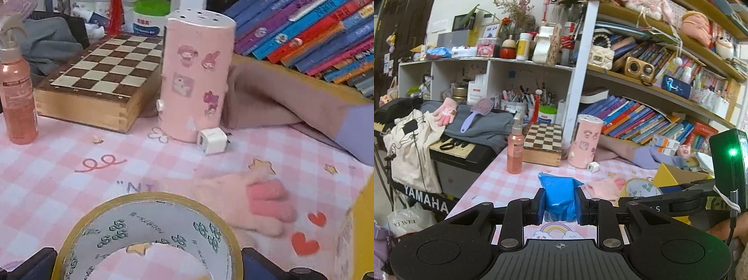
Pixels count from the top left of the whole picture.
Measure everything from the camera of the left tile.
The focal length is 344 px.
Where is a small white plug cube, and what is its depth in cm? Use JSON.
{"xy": [211, 141], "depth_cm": 42.3}
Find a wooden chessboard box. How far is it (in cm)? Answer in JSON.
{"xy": [100, 81], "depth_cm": 47.1}
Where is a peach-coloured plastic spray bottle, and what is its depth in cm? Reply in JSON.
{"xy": [15, 91], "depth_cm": 38.1}
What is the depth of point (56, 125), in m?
0.471
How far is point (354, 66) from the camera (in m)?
0.523
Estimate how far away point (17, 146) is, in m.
0.430
